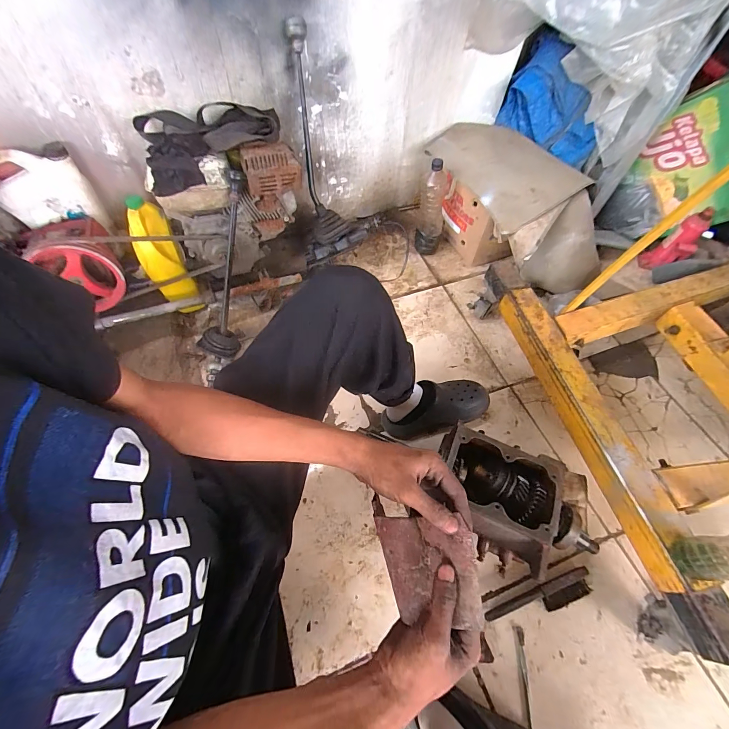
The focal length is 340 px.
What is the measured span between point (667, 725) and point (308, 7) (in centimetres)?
161.9

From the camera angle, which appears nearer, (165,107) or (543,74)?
(165,107)

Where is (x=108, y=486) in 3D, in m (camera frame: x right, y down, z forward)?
(-0.187, 0.089, 0.243)

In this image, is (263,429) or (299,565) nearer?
(263,429)

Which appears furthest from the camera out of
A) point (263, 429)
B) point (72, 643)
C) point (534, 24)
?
point (534, 24)

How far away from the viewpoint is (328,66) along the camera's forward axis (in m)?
0.876

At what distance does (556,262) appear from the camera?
3.375ft

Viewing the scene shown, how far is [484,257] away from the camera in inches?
45.59

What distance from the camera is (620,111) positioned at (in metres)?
0.963

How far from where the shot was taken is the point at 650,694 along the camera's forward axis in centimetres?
62.1

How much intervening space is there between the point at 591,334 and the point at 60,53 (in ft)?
4.471

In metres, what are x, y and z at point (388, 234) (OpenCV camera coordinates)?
(0.087, -0.478, 1.226)

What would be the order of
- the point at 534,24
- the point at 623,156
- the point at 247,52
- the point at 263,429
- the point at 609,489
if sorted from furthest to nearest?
the point at 623,156 > the point at 534,24 > the point at 247,52 > the point at 609,489 > the point at 263,429

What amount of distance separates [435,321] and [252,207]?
0.614 m

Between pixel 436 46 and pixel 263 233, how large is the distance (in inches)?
27.73

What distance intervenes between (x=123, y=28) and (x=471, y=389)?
3.630 ft

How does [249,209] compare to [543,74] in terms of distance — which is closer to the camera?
[249,209]

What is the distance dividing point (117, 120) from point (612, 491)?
1.391 m

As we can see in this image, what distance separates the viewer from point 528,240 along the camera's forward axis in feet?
3.088

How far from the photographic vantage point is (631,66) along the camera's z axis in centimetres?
88.1

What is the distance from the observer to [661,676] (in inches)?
24.96

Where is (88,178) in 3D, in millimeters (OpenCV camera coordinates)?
(-739, -499, 885)

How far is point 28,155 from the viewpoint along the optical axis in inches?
30.18
